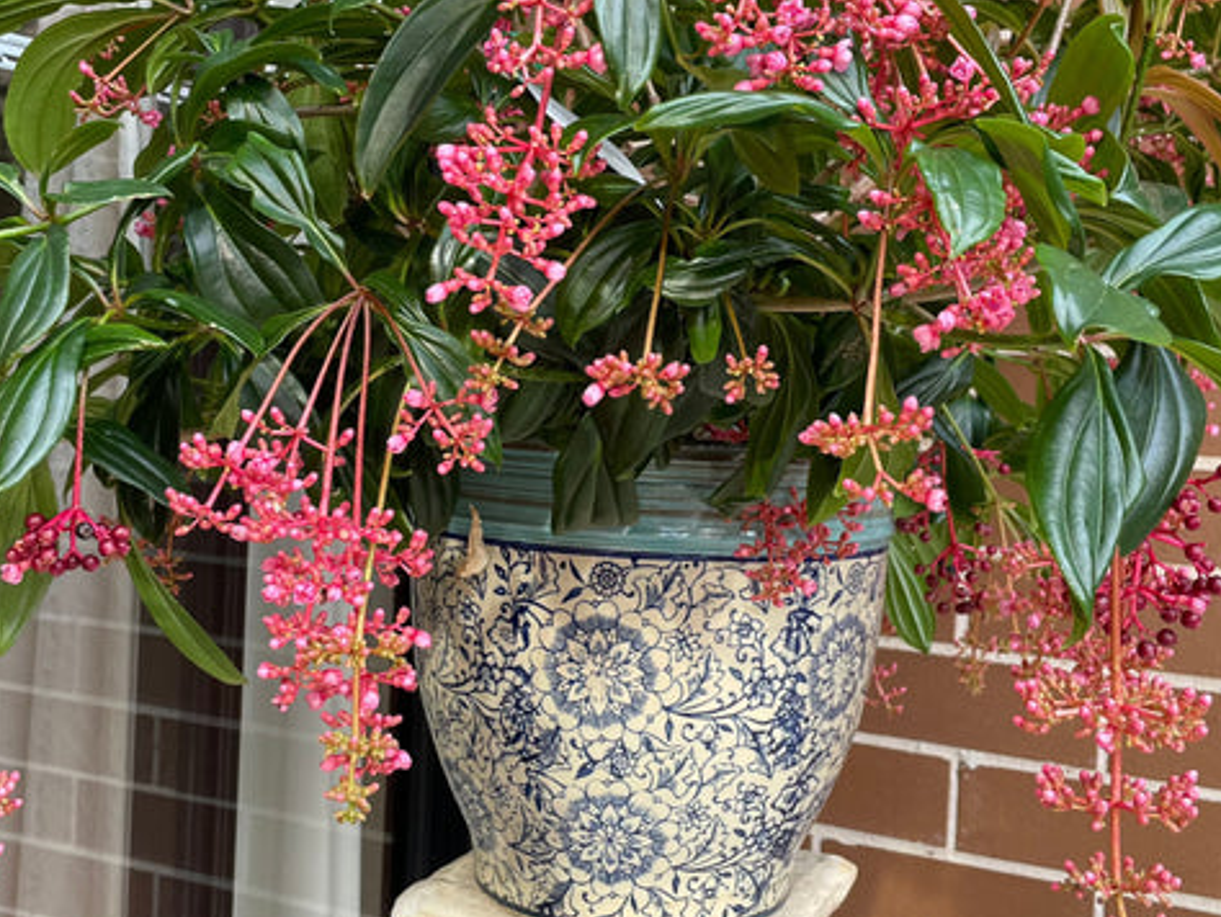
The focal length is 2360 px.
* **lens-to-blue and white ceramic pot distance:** 5 feet.
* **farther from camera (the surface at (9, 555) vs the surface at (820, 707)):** The surface at (820, 707).
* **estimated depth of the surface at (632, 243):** 4 feet.
